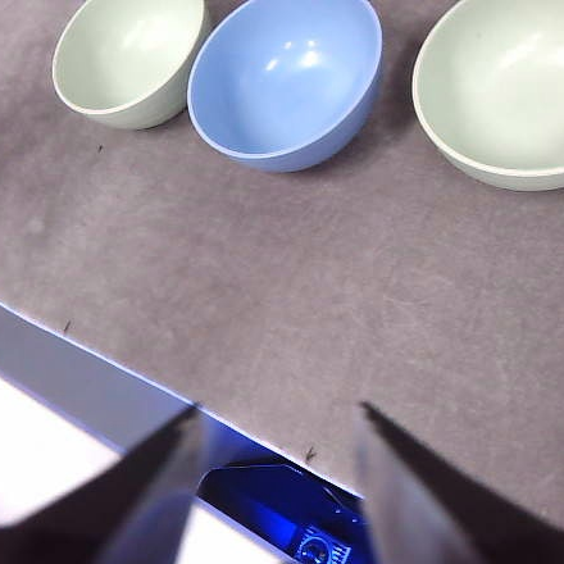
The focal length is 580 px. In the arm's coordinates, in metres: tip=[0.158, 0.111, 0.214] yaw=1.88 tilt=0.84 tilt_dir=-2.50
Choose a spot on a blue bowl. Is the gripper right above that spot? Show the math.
Blue bowl: pixel (283, 89)
Going straight down, the gripper lands at: (404, 498)
Gap right in the image ≈ -0.065 m
Gap up in the image ≈ 0.292 m
Image right, in the arm's axes = (cos(yaw), sin(yaw)) = (cos(1.88), sin(1.88)) = (-0.304, 0.953)
Image up, in the arm's axes = (-sin(yaw), cos(yaw)) = (-0.953, -0.304)
Move = gap right × image right + gap up × image up = -0.065 × (-0.304, 0.953) + 0.292 × (-0.953, -0.304) = (-0.259, -0.151) m
Goal = tip + move = (0.158, 0.111) + (-0.259, -0.151) = (-0.101, -0.040) m
Distance to move = √((-0.259)² + (-0.151)²) = 0.300 m
Lined up (within 0.02 m)? 0.300 ≥ 0.02, so no
